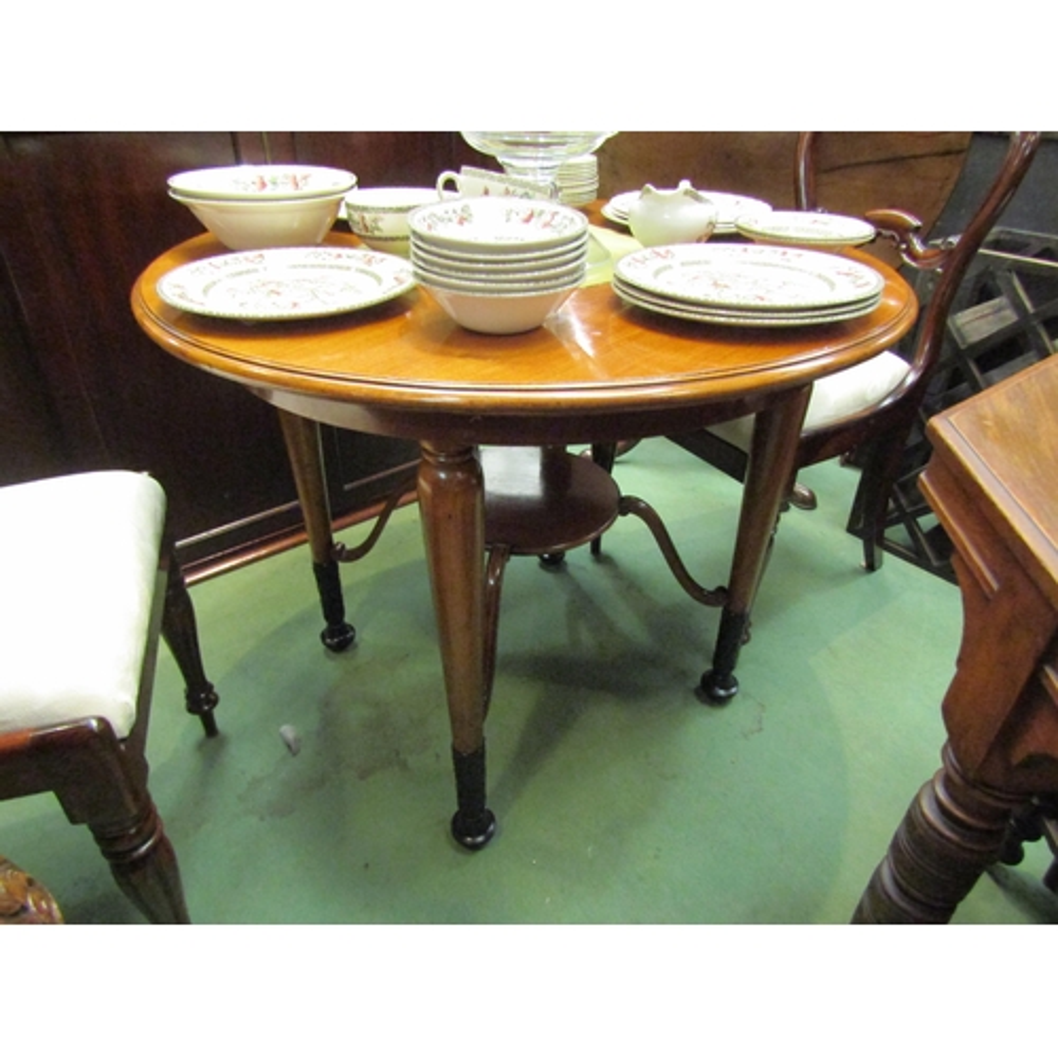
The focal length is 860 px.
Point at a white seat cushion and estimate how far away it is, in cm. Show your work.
Position in the image: (832, 396)
Endpoints: (718, 436), (908, 367)
Size in the image = sqrt((908 - 718)^2 + (436 - 367)^2) = 202 px
Physical size ≈ 29.4 cm
Distance = focal length * physical size / size in the image = 860 * 29.4 / 202 = 125.2 cm
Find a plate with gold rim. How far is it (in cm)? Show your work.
Position in the image: (750, 276)
Endpoints: (614, 269), (883, 284)
Size in the image = sqrt((883 - 614)^2 + (284 - 269)^2) = 269 px
Physical size ≈ 27.2 cm
Distance = focal length * physical size / size in the image = 860 * 27.2 / 269 = 87.0 cm
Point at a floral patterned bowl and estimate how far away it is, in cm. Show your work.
Position in the image: (261, 183)
Endpoints: (170, 185), (354, 180)
Size in the image = sqrt((354 - 170)^2 + (185 - 180)^2) = 184 px
Physical size ≈ 21.8 cm
Distance = focal length * physical size / size in the image = 860 * 21.8 / 184 = 101.9 cm
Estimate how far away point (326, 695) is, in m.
1.278
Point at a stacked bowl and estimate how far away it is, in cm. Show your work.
Position in the image: (263, 202)
Endpoints: (170, 195), (341, 202)
Size in the image = sqrt((341 - 170)^2 + (202 - 195)^2) = 171 px
Physical size ≈ 18.3 cm
Distance = focal length * physical size / size in the image = 860 * 18.3 / 171 = 92.0 cm
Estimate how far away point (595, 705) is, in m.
1.266
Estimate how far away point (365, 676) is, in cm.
131.4
